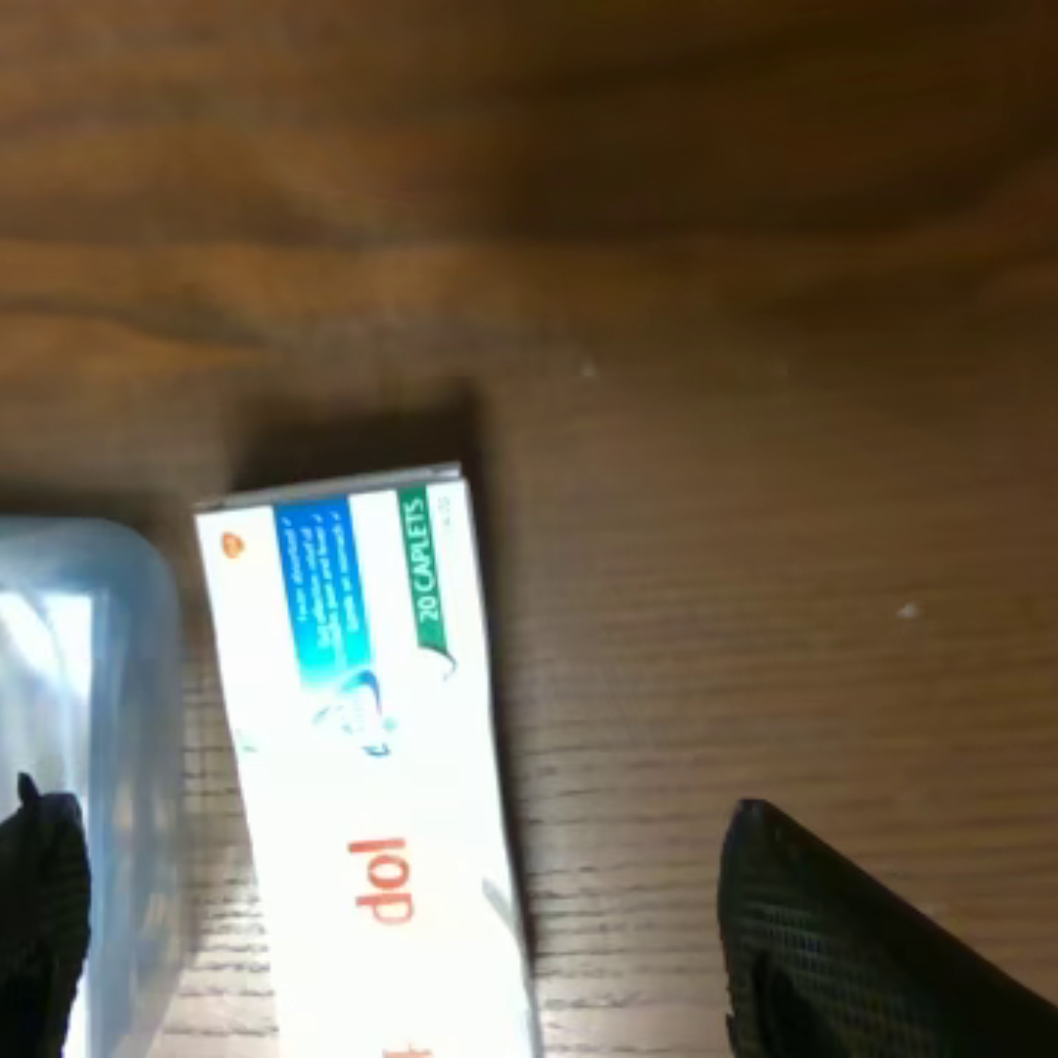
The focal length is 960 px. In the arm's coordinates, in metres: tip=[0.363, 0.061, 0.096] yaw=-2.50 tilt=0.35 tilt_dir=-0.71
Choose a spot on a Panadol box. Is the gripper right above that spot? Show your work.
Panadol box: at (342, 556)
Where the gripper would land: (439, 673)
Offset right in the image ~ -0.019 m
Offset up in the image ~ 0.022 m
Image right, in the arm's axes = (cos(yaw), sin(yaw)) = (cos(-2.50), sin(-2.50)) = (-0.801, -0.598)
Image up, in the arm's axes = (-sin(yaw), cos(yaw)) = (0.598, -0.801)
Move = offset right * image right + offset up * image up = -0.019 * (-0.801, -0.598) + 0.022 * (0.598, -0.801) = (0.028, -0.006) m
Goal = tip + move = (0.363, 0.061) + (0.028, -0.006) = (0.391, 0.055) m
Distance to move = sqrt(0.028**2 + (-0.006)**2) = 0.029 m
Lined up (within 0.02 m)? 0.029 >= 0.02, so no
